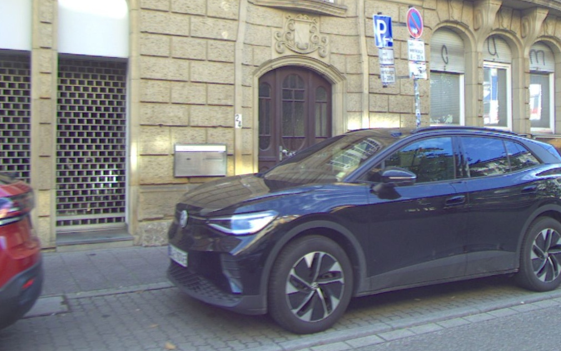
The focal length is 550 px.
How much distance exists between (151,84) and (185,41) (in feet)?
2.58

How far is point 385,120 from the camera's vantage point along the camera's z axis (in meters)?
9.59

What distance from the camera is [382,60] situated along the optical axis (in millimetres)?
7422

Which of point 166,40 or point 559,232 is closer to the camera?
point 559,232

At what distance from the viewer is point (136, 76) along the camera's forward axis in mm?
7528

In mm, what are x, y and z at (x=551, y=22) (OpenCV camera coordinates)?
(5933, -3211, 11687)

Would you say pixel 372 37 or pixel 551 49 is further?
pixel 551 49

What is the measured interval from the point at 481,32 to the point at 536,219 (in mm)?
6229

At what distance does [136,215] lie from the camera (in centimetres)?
756

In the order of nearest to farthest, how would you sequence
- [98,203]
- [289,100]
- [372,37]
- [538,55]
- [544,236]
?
1. [544,236]
2. [372,37]
3. [98,203]
4. [289,100]
5. [538,55]

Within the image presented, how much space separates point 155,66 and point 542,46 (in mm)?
8958

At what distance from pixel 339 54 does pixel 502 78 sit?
4.42 metres

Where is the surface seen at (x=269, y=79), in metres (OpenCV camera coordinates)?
(-0.17, -1.50, 8.85)

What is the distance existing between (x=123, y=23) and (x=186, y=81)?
3.79ft

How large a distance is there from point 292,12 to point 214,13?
142cm

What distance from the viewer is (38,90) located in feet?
22.7

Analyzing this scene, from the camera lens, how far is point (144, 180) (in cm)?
764

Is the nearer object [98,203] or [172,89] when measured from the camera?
[172,89]

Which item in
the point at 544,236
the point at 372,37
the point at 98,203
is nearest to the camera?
the point at 544,236

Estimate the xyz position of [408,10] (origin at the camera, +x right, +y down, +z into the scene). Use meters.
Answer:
(1.82, -2.26, 7.61)

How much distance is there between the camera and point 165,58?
7.65m

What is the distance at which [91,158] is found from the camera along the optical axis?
958 cm

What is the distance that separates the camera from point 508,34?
11256 millimetres
